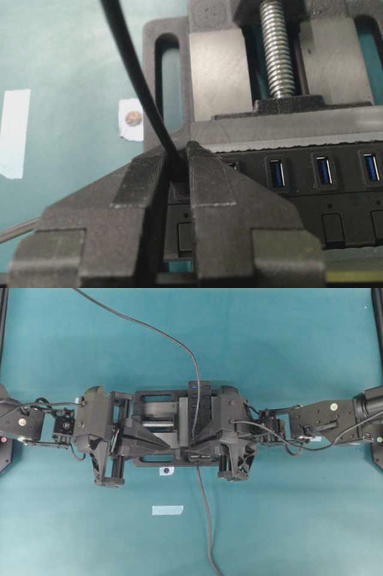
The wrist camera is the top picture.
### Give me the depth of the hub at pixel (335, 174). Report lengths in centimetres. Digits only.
17.1

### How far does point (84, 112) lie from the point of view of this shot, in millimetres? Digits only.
255

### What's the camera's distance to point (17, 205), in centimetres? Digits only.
23.7

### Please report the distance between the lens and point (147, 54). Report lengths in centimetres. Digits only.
25.8

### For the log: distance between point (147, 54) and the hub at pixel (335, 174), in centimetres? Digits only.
14.6

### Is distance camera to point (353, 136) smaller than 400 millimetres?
yes

